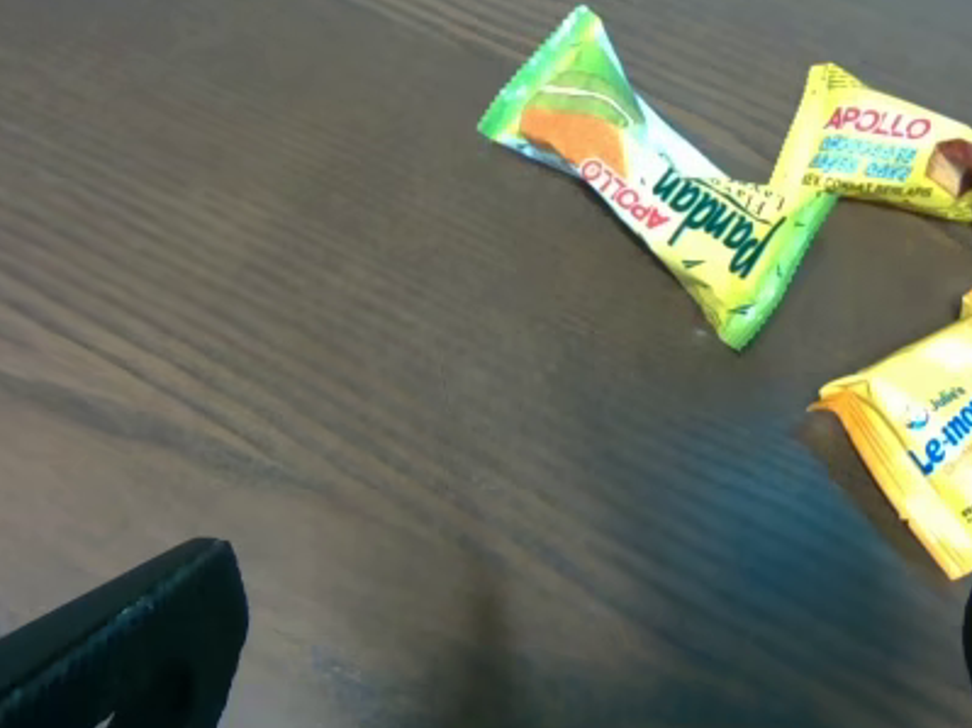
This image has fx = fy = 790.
To swap the places of the yellow packet located at (965,417) and the green packet located at (727,230), which way in the image must the yellow packet located at (965,417) move, right or left?
1) right
2) left

2) left

Which direction, right or left, should a viewer glance to move from the yellow packet located at (965,417) over to the green packet located at (727,230) in this picture?
1) left
2) right

1) left

